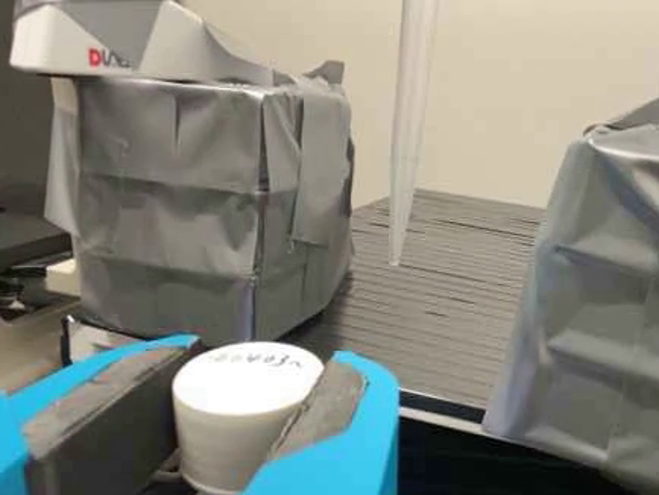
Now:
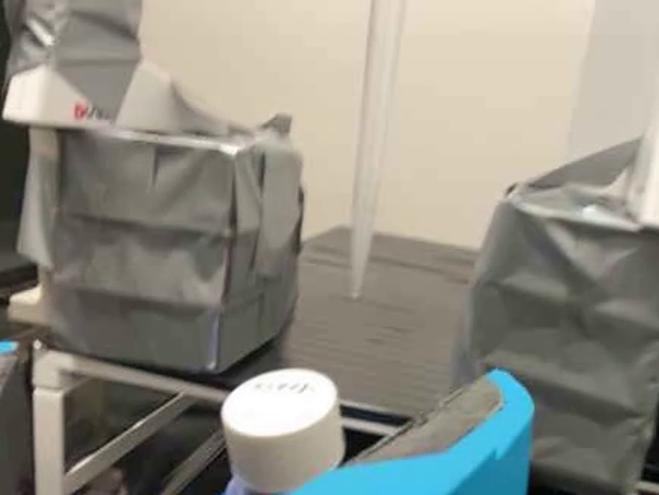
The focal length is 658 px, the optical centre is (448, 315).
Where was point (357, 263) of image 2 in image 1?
[396, 224]
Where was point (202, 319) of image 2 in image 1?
[234, 291]
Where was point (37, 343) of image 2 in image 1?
[69, 318]
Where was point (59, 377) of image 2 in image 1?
[96, 354]
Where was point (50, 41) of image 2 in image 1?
out of view
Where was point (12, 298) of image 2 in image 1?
[49, 269]
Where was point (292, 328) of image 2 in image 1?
[344, 302]
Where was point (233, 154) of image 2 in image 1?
[260, 99]
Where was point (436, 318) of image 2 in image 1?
[505, 288]
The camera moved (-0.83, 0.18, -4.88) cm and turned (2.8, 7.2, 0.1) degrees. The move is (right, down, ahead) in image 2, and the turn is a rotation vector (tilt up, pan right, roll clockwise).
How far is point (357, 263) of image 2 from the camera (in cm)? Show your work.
In image 1: (396, 224)
Lens distortion: small
Corrected for the turn = (396, 224) rotated by (-2.8, -7.2, -0.1) degrees = (312, 255)
Parallax in x = 312 - 357 = -45 px
Pixels from centre = 312 - 448 = -136 px
Depth = (focal length · move right - pixels from centre · move ahead) / parallax = (658 · (-0.83) - (-136) · (-4.88)) / (-45) = (-546.14 - 663.68) / (-45) = -1209.82 / (-45) = 26.9 cm
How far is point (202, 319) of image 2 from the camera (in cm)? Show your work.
In image 1: (234, 291)
Lens distortion: small
Corrected for the turn = (234, 291) rotated by (-2.8, -7.2, -0.1) degrees = (138, 323)
Parallax in x = 138 - 202 = -64 px
Pixels from centre = 138 - 448 = -310 px
Depth = (focal length · move right - pixels from centre · move ahead) / parallax = (658 · (-0.83) - (-310) · (-4.88)) / (-64) = (-546.14 - 1512.8) / (-64) = -2058.94 / (-64) = 32.2 cm
